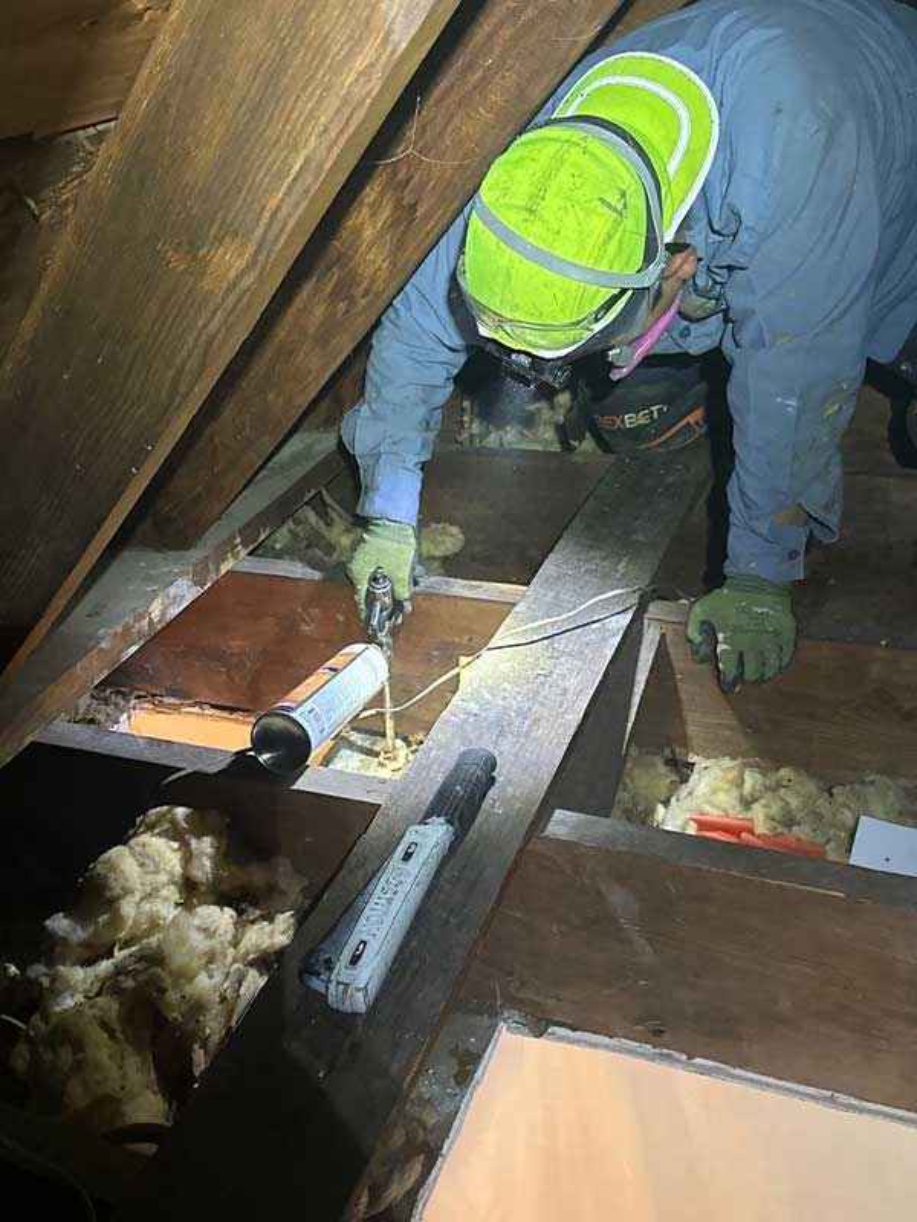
Quick one: depth of the paint-splattered sleeve at column 795, row 321?
[A] 0.89 meters
[B] 1.39 meters
Answer: [B] 1.39 meters
In this image, which is closer: the green work glove at column 745, row 631 or the white insulation clump at column 152, row 969?
[A] the green work glove
[B] the white insulation clump
Answer: [B] the white insulation clump
Tell me the distance between the camera and the sealant tube.
[A] 1.26 meters
[B] 0.64 meters
Answer: [A] 1.26 meters
how far between the sealant tube at column 318, row 707 and the green work glove at column 745, row 631
[A] 0.46 meters
[B] 0.24 meters
Answer: [A] 0.46 meters
From where this photo was taken, how far away is the point at column 748, row 804?
[A] 0.80 meters
[B] 0.26 meters
[C] 1.43 meters
[D] 0.45 meters
Answer: [C] 1.43 meters
